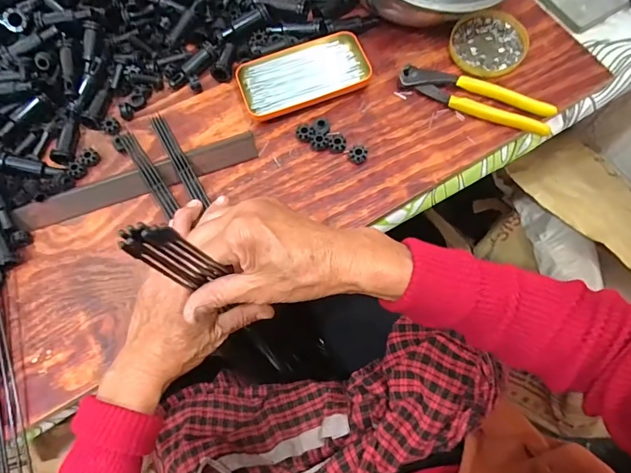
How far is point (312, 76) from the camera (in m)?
0.474
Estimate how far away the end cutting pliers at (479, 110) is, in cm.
46.2
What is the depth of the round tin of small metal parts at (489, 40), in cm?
48.6
